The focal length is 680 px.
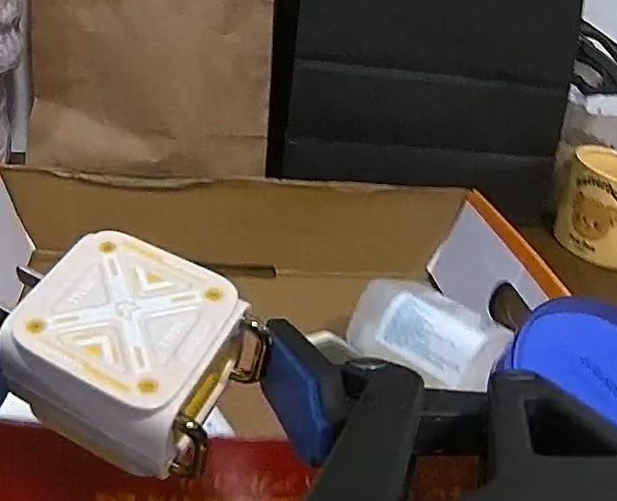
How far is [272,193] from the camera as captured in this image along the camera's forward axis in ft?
1.458

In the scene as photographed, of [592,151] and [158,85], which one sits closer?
[158,85]

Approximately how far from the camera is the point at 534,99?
56.2 centimetres

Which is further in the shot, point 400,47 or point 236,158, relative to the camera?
point 236,158

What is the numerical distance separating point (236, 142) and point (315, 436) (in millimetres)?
473

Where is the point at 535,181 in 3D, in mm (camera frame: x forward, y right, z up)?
(600, 212, 57)

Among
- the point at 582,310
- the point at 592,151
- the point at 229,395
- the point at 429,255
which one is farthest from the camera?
the point at 592,151

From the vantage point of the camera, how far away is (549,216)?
2.069ft

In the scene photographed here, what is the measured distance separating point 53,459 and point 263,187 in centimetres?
25.2

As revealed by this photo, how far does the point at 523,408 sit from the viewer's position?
98mm

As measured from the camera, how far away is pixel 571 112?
1.935 feet

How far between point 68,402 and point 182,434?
24 millimetres

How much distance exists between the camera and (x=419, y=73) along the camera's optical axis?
1.757 feet

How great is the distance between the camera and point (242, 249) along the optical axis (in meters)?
0.461

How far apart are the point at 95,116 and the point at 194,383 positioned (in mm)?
469

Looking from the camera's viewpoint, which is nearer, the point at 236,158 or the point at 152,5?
the point at 152,5

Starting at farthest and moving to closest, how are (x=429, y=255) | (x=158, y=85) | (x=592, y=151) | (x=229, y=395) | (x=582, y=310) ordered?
(x=592, y=151) > (x=158, y=85) > (x=429, y=255) > (x=229, y=395) > (x=582, y=310)

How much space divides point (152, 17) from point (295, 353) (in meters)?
0.453

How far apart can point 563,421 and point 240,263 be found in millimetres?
381

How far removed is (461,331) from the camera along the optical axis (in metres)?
0.339

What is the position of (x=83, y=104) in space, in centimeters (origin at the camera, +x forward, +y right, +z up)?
(54.5, -19.0, 12.4)

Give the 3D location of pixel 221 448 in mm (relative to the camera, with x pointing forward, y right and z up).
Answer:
(234, -28, -71)

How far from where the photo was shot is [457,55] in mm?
534
